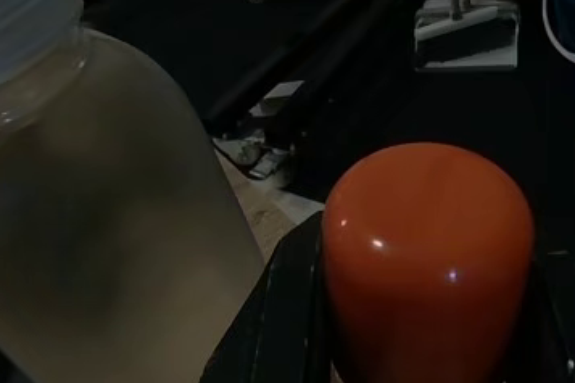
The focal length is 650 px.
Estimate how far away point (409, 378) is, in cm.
8.2
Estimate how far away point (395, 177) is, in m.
0.081
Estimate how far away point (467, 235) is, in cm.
7.3
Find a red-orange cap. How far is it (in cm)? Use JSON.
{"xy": [429, 229], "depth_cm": 7.4}
